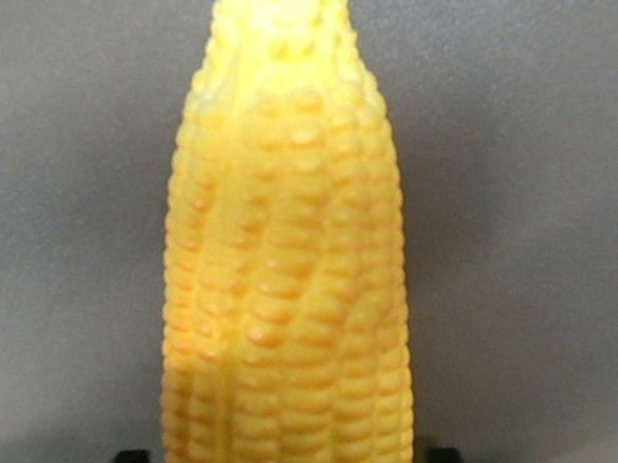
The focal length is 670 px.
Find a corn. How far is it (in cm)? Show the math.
Pixel: (285, 391)
Edges: (166, 266), (403, 266)
Span in pixels = 403 - 166 = 237 px
True span ≈ 4.1 cm
Depth = focal length * true span / span in pixels = 670 * 4.1 / 237 = 11.6 cm
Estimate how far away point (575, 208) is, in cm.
14.2
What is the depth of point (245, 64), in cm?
10.5
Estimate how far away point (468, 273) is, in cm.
14.6
